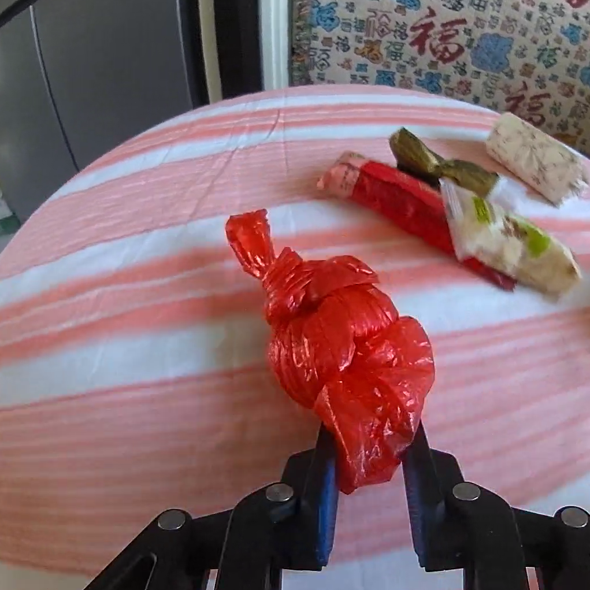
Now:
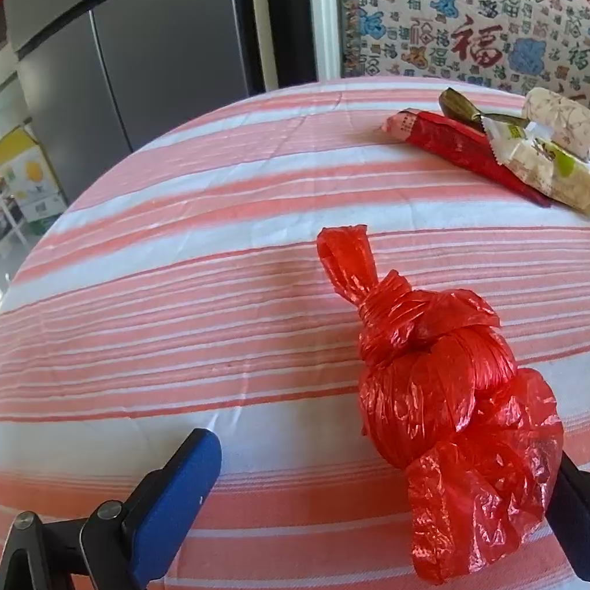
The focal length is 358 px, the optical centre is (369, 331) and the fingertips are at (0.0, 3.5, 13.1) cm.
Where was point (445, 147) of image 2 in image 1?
[393, 211]
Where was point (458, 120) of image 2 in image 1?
[411, 173]
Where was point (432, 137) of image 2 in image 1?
[378, 200]
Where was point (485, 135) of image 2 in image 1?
[442, 200]
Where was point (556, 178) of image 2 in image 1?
[524, 259]
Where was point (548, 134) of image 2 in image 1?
[519, 195]
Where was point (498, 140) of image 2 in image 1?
[459, 221]
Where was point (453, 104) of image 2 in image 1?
[406, 150]
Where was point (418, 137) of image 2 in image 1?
[361, 197]
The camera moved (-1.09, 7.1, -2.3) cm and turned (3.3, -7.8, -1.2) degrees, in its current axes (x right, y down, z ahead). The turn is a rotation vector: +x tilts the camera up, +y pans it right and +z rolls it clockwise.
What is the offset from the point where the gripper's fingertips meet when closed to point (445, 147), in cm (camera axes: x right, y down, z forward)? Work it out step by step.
In image 1: (393, 211)
Lens distortion: too large to triangulate
Depth by eye ≈ 22.1 cm
Right of the camera ≈ 5.3 cm
Down from the camera ≈ -12.8 cm
Offset = (right, down, depth) - fingertips = (5.3, -12.8, 22.1) - (0.0, 3.5, 13.1) = (5.3, -16.3, 9.0) cm
Would the fingertips close on that exact spot? no
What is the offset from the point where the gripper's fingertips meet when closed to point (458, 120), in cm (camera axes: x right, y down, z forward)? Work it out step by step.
In image 1: (411, 173)
Lens distortion: too large to triangulate
Depth by eye ≈ 22.1 cm
Right of the camera ≈ 6.4 cm
Down from the camera ≈ -15.3 cm
Offset = (right, down, depth) - fingertips = (6.4, -15.3, 22.1) - (0.0, 3.5, 13.1) = (6.4, -18.8, 9.0) cm
Would the fingertips close on that exact spot? no
